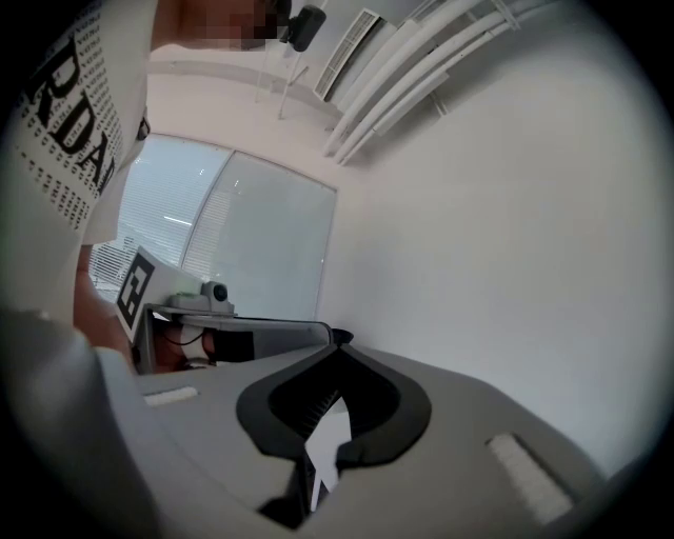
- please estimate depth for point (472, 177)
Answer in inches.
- 25.3 in
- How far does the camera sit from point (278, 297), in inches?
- 46.9 in
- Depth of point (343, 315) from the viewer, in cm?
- 143.6 cm
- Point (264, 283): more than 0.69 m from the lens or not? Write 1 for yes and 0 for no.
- 1
